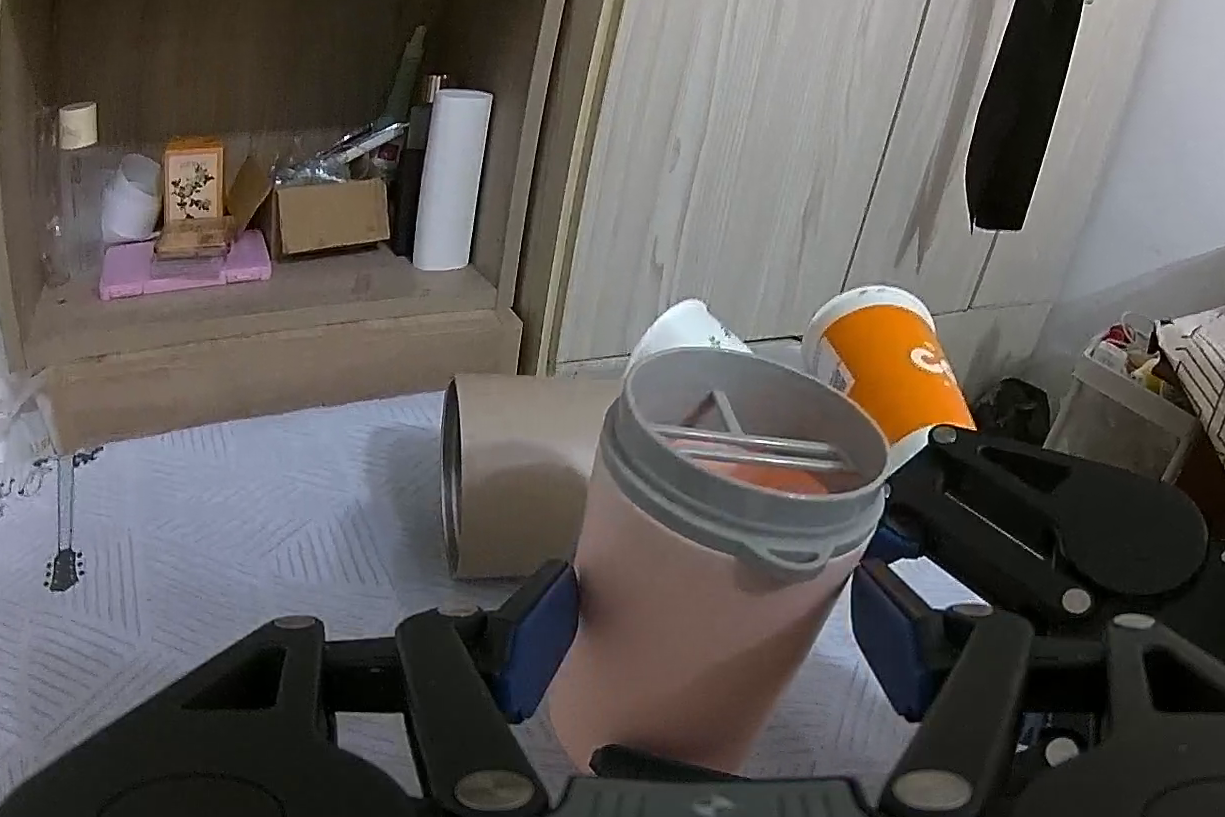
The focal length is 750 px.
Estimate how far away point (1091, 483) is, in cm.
18.0
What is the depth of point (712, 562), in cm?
11.9
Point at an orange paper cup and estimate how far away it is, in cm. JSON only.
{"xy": [874, 344], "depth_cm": 41.6}
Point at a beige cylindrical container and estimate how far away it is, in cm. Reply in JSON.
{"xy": [685, 679], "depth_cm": 12.7}
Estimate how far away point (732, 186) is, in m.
0.719
